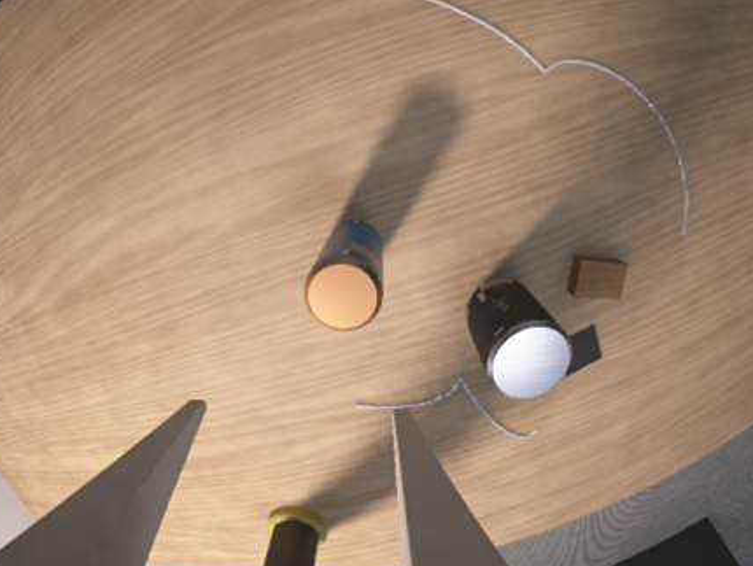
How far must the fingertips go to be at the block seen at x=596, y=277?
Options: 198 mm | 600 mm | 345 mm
345 mm

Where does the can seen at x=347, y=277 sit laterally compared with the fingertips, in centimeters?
Right: 1.6 cm.

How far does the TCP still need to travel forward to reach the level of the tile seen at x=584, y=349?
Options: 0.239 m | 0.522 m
0.239 m

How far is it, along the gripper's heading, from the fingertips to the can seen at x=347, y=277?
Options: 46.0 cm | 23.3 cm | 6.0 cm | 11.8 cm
11.8 cm

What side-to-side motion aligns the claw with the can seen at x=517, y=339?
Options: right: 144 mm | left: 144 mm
right: 144 mm

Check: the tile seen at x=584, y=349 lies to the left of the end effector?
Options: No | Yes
No

